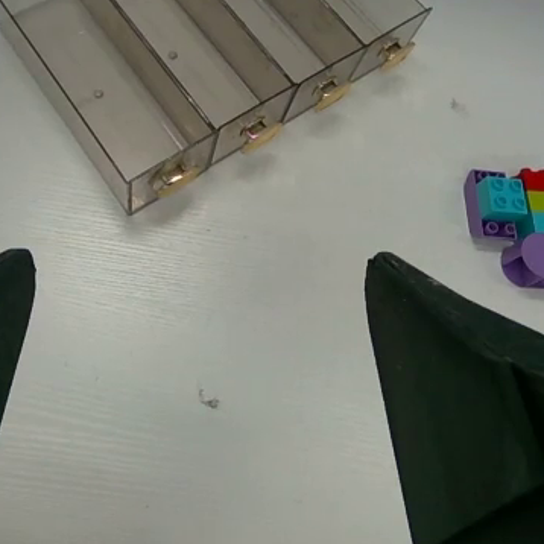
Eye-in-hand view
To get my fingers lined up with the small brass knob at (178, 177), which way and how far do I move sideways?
Close to 2.5 cm left.
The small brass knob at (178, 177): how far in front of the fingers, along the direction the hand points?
21.5 cm forward.
